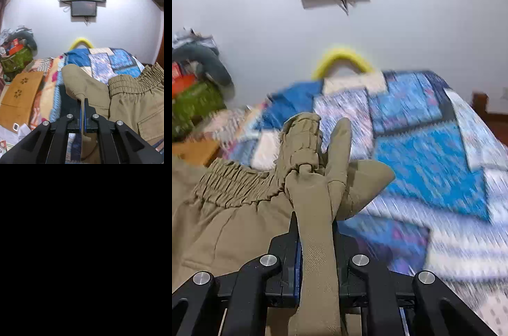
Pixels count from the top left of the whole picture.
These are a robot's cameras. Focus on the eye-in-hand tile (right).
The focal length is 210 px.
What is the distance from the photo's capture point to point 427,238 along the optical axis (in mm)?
285

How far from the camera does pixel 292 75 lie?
4.601 feet

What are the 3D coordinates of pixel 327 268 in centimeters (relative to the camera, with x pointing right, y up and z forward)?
(-0.4, -3.9, 7.7)

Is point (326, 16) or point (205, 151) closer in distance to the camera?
point (205, 151)

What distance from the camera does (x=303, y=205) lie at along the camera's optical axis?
10.4 cm

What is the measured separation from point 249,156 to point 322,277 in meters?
0.537

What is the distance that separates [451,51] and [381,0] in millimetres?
556

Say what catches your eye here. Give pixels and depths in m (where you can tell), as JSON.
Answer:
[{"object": "patchwork bedspread", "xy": [438, 159]}, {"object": "khaki pants", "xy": [206, 214], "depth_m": 0.169}]

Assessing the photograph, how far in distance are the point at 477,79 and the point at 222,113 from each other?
1665mm

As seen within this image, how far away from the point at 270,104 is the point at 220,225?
60.7cm

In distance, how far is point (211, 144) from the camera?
709 mm

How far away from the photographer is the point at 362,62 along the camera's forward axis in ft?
4.189

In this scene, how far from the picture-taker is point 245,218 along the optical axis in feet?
0.536

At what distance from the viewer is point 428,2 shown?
0.938 metres

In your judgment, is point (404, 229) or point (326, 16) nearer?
point (404, 229)

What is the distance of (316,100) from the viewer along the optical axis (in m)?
0.643

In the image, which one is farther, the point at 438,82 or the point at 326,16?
the point at 326,16

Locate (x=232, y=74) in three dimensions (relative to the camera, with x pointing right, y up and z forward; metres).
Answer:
(-0.821, 0.738, 1.413)
